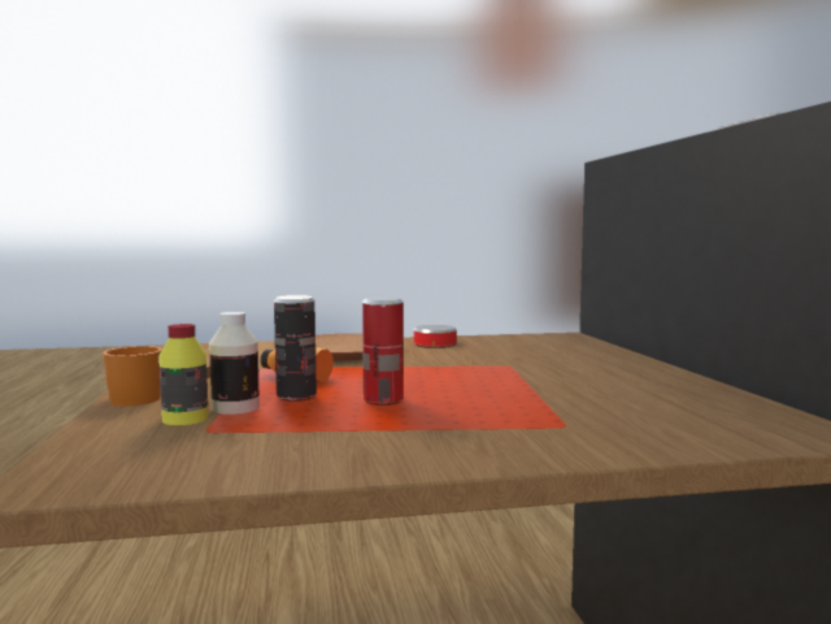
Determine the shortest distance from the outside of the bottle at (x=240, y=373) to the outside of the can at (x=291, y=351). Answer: 0.029 meters
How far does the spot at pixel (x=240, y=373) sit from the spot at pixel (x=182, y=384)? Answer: 0.072 meters
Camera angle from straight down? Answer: 83 degrees
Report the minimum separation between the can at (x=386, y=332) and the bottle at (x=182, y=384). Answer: 0.191 meters
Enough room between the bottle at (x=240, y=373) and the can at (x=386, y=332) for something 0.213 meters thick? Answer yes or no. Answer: no
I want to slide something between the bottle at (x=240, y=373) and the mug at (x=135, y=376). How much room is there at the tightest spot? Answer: 0.083 meters
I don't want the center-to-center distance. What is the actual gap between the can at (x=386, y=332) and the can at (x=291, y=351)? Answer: 0.066 meters
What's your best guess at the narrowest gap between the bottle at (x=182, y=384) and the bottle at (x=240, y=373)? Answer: 0.012 meters
